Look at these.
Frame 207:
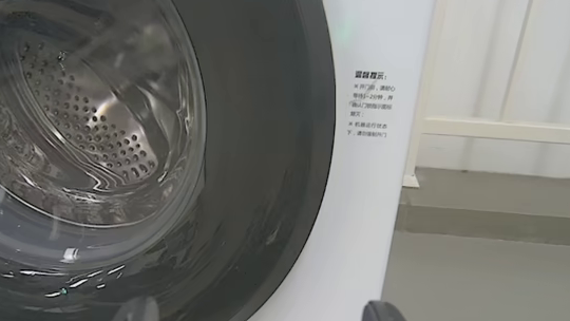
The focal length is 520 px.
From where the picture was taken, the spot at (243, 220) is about 15.8 inches away.
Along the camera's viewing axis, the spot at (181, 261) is 16.8 inches out.
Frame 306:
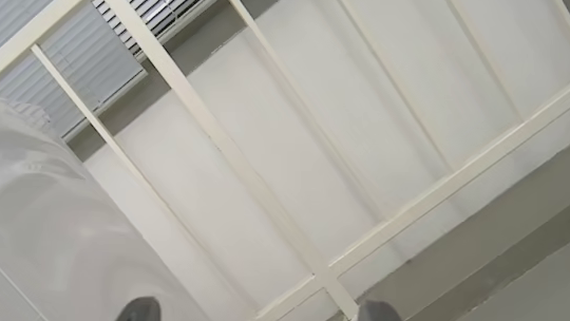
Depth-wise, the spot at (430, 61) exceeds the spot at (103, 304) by 30.2 inches.
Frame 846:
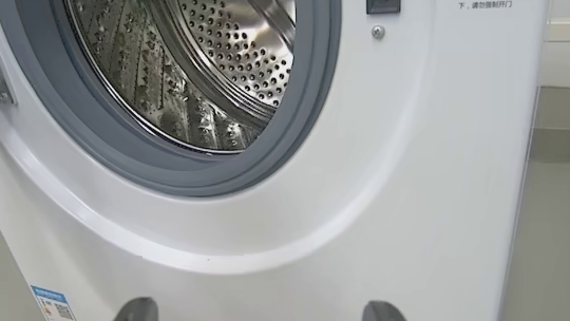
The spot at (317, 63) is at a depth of 15.1 inches.
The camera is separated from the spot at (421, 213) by 15.1 inches.
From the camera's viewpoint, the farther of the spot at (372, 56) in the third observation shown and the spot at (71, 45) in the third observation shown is the spot at (71, 45) in the third observation shown.
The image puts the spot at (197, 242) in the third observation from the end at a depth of 16.5 inches.
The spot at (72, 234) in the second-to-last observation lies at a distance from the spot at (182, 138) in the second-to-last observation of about 26.2 inches.
